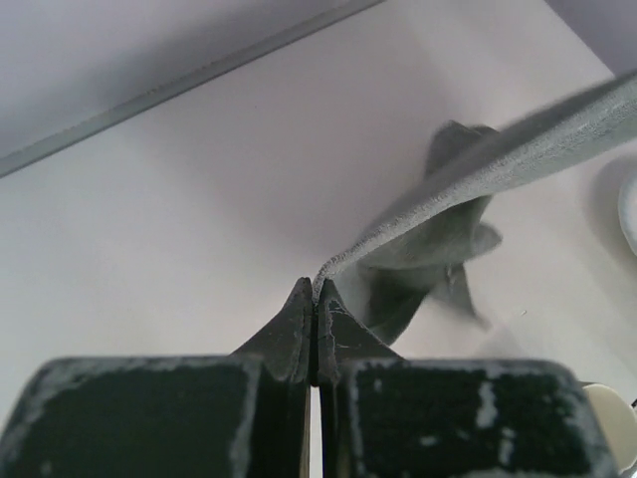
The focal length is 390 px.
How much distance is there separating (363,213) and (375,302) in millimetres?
123

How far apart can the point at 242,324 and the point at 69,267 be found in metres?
0.221

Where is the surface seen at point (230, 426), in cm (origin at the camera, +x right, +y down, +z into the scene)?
(-0.7, 1.5, 3.1)

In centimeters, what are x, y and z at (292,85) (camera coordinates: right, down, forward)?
(-4.5, -23.5, 58.8)

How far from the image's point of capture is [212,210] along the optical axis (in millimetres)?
512

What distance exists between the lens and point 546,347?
0.520 metres

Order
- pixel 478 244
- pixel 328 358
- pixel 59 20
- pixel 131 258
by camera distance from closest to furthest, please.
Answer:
pixel 328 358
pixel 59 20
pixel 131 258
pixel 478 244

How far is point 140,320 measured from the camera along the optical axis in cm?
45.9

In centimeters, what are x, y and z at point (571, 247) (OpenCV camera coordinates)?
(37.2, 1.2, 57.1)

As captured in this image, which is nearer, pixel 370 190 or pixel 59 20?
pixel 59 20

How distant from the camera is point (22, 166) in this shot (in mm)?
498

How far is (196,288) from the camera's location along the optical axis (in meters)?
0.479

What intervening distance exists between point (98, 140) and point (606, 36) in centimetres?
88.9

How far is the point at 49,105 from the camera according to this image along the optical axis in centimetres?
47.2

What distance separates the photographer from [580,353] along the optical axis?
1.722 feet

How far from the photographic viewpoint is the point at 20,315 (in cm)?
44.3

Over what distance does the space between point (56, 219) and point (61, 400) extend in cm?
54.8

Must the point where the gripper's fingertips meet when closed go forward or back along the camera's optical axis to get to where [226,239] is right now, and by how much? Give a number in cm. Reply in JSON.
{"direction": "forward", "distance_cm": 35.3}

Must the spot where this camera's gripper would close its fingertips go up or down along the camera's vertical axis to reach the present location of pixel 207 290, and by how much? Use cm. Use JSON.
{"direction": "down", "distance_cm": 4.4}

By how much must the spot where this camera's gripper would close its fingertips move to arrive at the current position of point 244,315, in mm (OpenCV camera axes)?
(-93, 74, 327)

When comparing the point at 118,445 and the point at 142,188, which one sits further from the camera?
the point at 142,188

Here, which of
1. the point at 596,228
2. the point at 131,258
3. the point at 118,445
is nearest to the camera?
the point at 118,445

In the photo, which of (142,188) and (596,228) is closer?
(142,188)

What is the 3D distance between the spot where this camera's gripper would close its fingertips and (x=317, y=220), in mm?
380

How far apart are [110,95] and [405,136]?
1.372 feet

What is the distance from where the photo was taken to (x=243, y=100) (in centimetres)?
56.9

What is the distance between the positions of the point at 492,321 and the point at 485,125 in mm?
306
